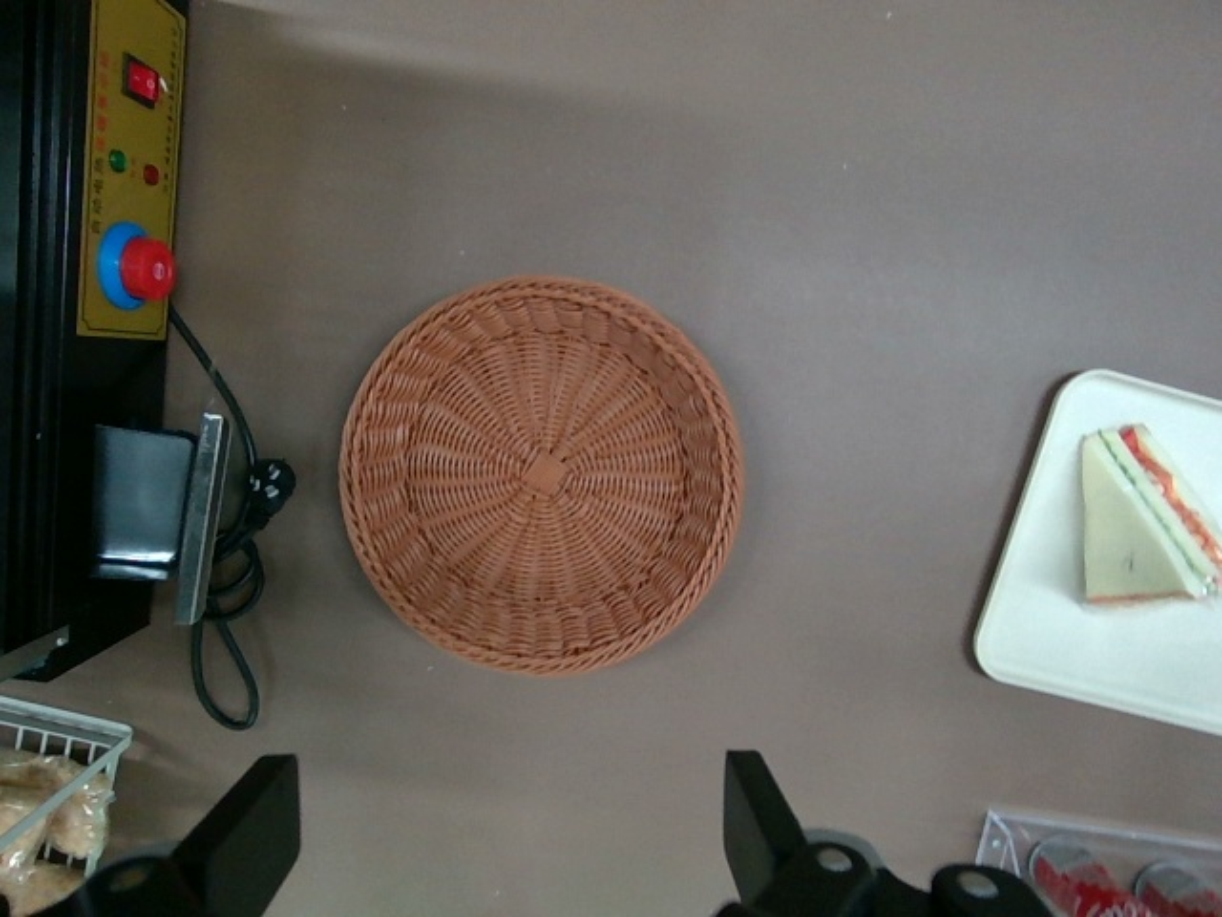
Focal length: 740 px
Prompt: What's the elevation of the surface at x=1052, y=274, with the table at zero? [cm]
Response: 0.0

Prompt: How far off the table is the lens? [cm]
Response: 58.2

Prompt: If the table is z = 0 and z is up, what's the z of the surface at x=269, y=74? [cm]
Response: 0.0

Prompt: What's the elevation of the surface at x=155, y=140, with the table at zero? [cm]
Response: 4.5

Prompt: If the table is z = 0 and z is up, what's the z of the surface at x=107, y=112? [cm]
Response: 9.6

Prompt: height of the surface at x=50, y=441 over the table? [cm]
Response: 12.0

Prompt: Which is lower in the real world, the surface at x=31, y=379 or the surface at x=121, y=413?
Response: surface at x=121, y=413

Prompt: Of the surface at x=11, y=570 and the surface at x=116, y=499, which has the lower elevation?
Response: surface at x=116, y=499

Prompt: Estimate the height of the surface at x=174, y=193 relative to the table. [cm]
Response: 1.8

